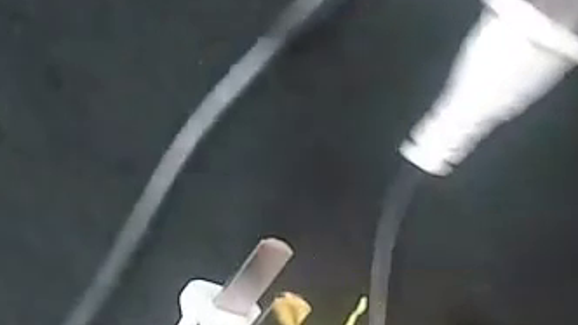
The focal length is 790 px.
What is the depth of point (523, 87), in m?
0.15
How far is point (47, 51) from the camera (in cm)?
15.3
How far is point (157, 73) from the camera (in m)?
0.15
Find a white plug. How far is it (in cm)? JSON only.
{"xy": [524, 42], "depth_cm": 14.0}
